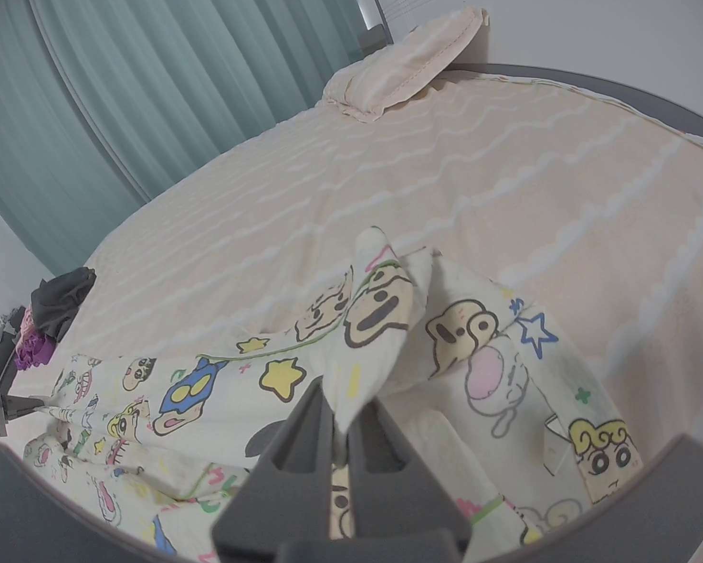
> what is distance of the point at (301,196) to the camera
0.330 m
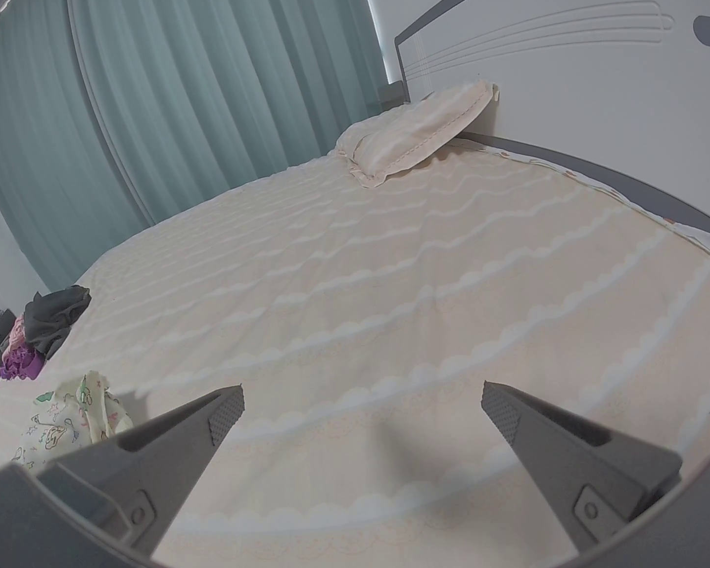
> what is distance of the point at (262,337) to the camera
0.273 m
